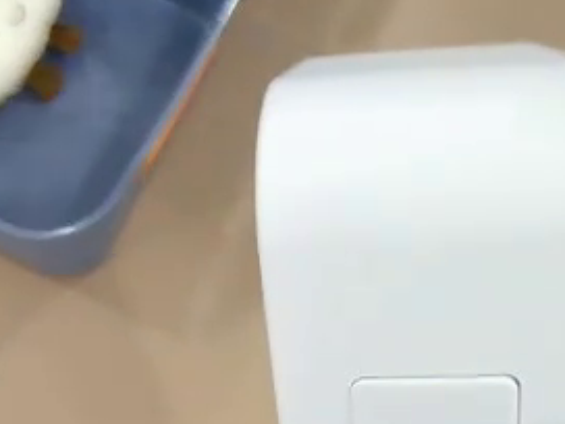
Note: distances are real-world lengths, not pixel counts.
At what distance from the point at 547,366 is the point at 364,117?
0.119ft

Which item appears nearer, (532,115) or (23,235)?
(532,115)

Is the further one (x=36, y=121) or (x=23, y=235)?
(x=36, y=121)

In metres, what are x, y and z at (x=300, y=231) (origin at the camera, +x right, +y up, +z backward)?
(0.002, -0.002, -0.084)

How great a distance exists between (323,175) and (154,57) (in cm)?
38.8

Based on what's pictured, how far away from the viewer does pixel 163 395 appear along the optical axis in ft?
1.285

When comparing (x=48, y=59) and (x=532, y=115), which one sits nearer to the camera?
(x=532, y=115)

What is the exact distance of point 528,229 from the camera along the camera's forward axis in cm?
7.9

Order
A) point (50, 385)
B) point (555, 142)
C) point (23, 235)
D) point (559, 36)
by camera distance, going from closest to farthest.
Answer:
point (555, 142)
point (23, 235)
point (50, 385)
point (559, 36)

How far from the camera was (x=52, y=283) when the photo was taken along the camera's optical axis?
40.1cm

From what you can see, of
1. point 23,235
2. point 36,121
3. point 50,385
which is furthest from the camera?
point 36,121

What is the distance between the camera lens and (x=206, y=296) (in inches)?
16.30

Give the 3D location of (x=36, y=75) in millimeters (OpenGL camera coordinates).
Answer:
(-143, 77, -416)

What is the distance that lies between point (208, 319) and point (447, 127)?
34.2 centimetres

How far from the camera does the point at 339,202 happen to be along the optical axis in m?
0.082

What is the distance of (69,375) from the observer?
386 mm

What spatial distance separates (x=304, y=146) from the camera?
83 millimetres

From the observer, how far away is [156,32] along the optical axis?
1.495ft

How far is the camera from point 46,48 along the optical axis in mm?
435

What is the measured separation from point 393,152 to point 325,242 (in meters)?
0.012

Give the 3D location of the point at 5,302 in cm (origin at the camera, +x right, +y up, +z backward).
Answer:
(-15.3, -4.8, -39.2)

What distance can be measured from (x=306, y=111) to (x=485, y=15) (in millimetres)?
471
